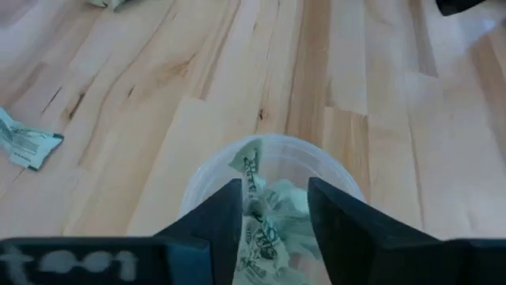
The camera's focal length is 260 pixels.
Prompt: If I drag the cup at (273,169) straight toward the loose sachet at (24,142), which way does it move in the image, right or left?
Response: left

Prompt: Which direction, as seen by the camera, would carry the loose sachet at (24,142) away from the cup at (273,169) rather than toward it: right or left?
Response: left

